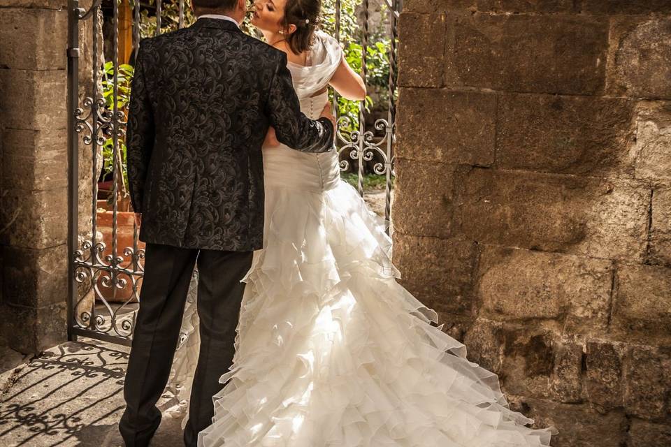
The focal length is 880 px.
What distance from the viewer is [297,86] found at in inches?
145

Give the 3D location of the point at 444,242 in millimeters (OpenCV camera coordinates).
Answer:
(495, 87, 4000)

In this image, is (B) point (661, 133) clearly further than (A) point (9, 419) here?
No

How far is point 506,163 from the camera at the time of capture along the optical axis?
3857 mm

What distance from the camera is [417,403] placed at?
3643 millimetres

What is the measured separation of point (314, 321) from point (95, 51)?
8.31ft

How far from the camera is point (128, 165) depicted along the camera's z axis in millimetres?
3568

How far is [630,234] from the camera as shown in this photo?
3.75 m

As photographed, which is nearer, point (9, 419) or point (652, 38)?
point (652, 38)

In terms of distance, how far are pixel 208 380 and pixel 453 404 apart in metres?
1.02

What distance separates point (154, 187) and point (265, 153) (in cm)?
49

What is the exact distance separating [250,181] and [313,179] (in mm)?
369

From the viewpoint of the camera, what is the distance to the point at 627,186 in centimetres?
372

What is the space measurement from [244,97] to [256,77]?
9cm

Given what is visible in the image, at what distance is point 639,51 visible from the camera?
364cm

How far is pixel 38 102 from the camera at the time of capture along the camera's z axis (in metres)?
5.11

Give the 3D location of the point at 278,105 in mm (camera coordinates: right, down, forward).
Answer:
(-218, -454, 3371)

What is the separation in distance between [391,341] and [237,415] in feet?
2.38

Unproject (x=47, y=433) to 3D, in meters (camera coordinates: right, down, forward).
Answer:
(-1.38, 1.01, 4.23)

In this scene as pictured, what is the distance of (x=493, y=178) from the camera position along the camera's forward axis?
3.89 metres
